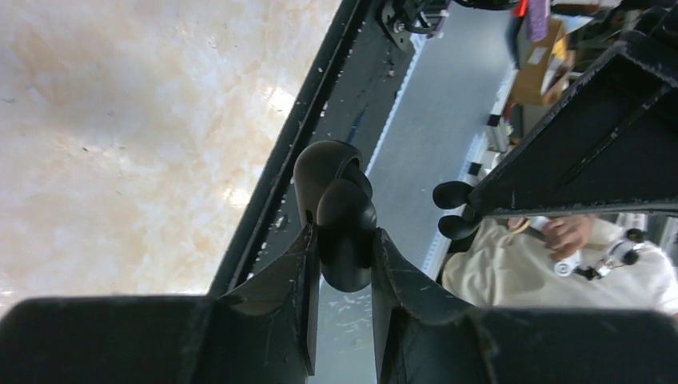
What is the depth value of pixel (232, 222)? No need to be exact. Answer in a sentence. Answer: It's roughly 31 centimetres from the lens.
please estimate depth for pixel (37, 254)
No need to be exact. Tell me briefly. Answer: Roughly 21 centimetres.
I need to know which is nearer the camera, pixel (226, 135) or pixel (332, 359). Answer in a sentence. Answer: The closer one is pixel (226, 135).
